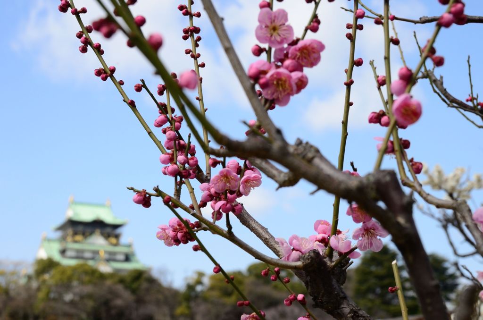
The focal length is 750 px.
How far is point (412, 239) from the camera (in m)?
0.377
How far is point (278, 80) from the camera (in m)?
0.434
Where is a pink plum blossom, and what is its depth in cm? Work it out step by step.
Pixel: (274, 28)
Edges: (262, 8), (283, 45)
Size in pixels = sqrt((283 - 262)^2 + (45 - 8)^2) = 43 px
Real size: about 2.5 cm
Depth = focal length * real size / size in pixels = 750 * 2.5 / 43 = 43.6 cm
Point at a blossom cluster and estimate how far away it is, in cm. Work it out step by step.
Pixel: (338, 239)
Edges: (282, 249), (381, 227)
Size in pixels = sqrt((381 - 282)^2 + (249 - 227)^2) = 101 px
Real size: about 6.8 cm
Depth = focal length * real size / size in pixels = 750 * 6.8 / 101 = 50.5 cm
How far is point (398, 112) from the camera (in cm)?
40.2
